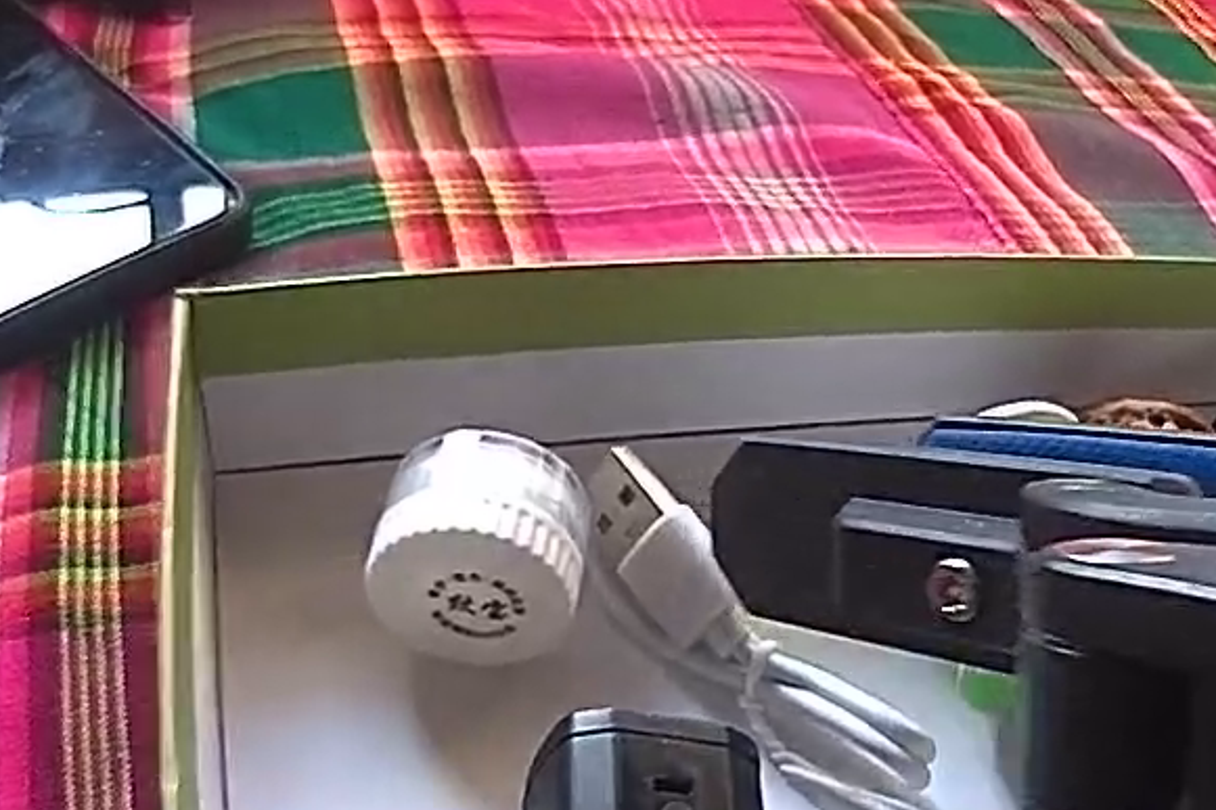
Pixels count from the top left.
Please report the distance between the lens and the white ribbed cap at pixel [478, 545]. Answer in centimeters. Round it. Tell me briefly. The white ribbed cap at pixel [478, 545] is at a depth of 15 cm.
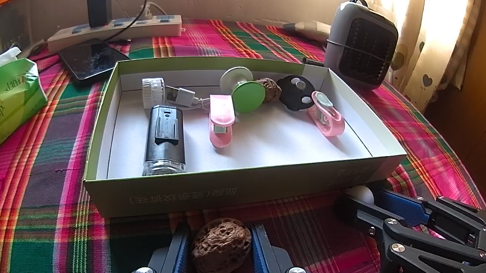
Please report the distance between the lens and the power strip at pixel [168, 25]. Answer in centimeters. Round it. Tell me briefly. The power strip at pixel [168, 25] is at a depth of 33 cm.
